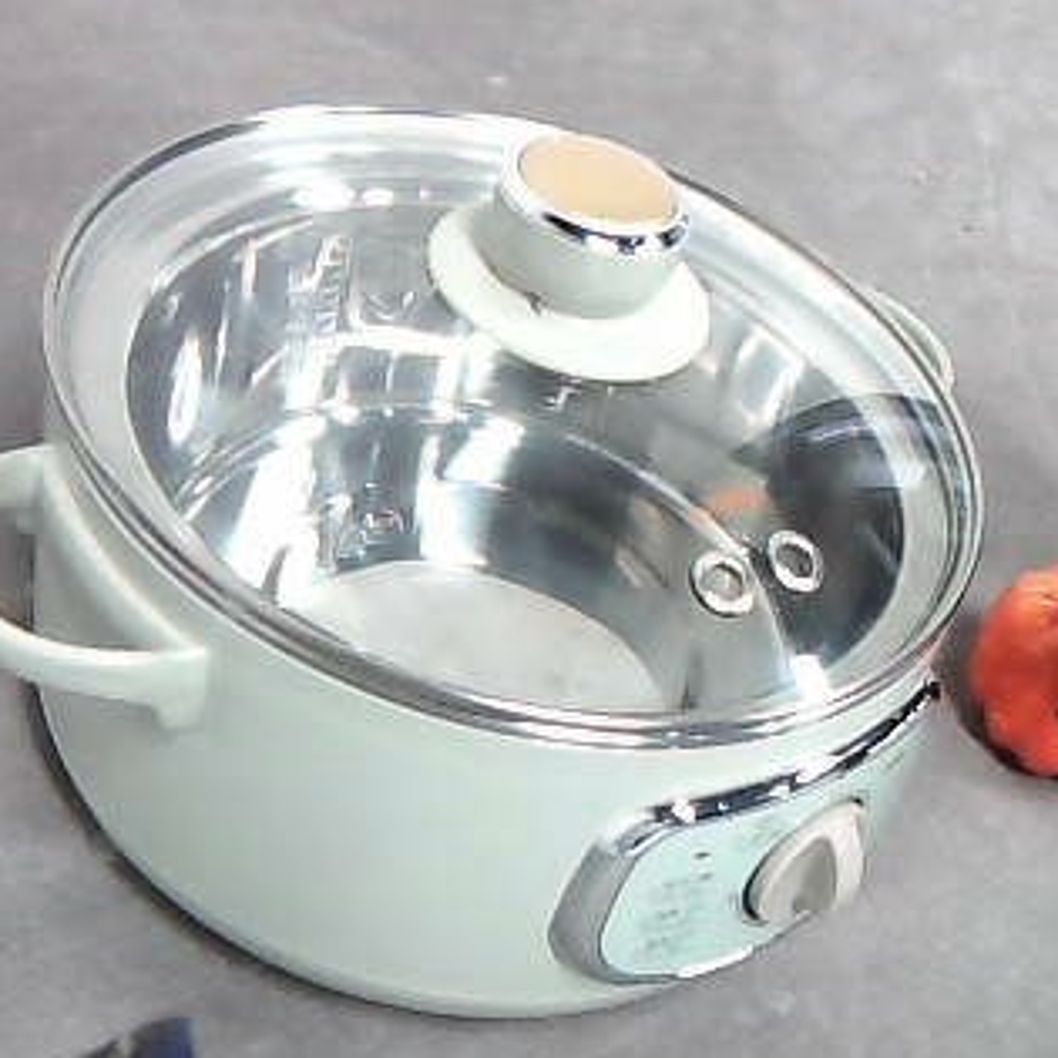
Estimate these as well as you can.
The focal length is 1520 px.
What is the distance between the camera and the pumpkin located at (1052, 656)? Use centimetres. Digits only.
52.7

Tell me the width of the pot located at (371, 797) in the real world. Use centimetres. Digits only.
22.8

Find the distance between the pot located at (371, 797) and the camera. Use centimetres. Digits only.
34.1

